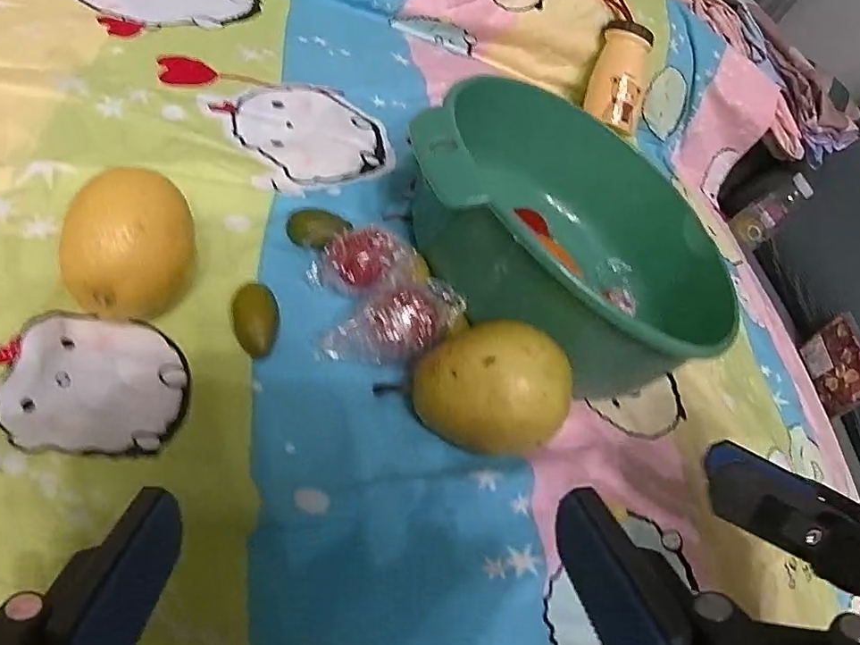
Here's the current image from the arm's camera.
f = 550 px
To crop this photo so the big yellow-green pear @ (492,386) stays in but the large yellow citrus @ (126,243) is cut off, which side should I trim from, left or right? Format: JSON

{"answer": "left"}

After rotating the frame by 180°, which direction from the large yellow citrus @ (126,243), left or right, would you look to find the big yellow-green pear @ (492,386)? Format: JSON

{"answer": "left"}

